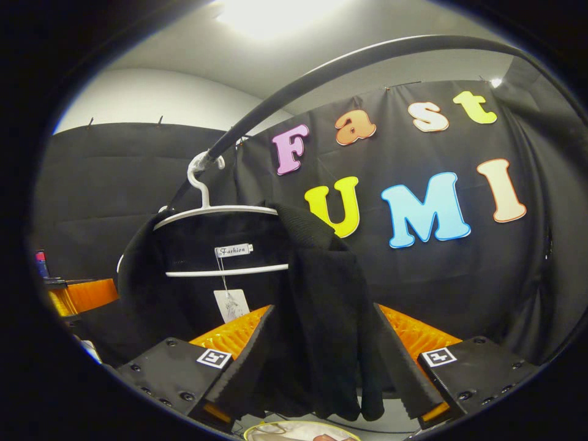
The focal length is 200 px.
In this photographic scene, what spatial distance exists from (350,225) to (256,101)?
3.07 meters

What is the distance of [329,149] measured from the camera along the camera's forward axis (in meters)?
1.00

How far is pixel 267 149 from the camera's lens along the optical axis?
1.30 metres

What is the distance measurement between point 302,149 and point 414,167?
0.66m

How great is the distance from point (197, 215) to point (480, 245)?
88.9cm

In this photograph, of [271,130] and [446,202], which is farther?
[271,130]

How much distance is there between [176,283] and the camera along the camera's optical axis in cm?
26.5

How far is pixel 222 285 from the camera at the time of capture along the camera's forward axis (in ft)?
0.87

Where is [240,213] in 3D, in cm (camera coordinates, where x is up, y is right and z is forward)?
(1.1, -7.5, 26.5)

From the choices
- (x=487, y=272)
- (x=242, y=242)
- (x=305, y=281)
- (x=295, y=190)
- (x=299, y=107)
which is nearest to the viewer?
(x=305, y=281)

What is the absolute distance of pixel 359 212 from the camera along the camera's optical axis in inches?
33.76

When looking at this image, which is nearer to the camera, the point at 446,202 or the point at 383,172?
the point at 446,202

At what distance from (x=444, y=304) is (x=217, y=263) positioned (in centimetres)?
83.2

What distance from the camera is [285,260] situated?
0.830ft

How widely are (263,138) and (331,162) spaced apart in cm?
66.0

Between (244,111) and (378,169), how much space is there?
9.673 ft

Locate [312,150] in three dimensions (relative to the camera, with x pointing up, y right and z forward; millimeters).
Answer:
(463, 93, 1071)

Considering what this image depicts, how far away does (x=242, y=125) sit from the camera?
0.18 meters

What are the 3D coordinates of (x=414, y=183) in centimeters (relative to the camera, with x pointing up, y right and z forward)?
(18.5, 50.4, 70.4)

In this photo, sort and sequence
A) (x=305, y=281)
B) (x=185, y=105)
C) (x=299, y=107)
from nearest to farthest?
(x=305, y=281), (x=185, y=105), (x=299, y=107)

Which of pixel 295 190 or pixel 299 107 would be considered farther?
pixel 299 107

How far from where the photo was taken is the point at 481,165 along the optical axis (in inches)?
19.53

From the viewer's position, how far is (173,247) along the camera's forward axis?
0.27m
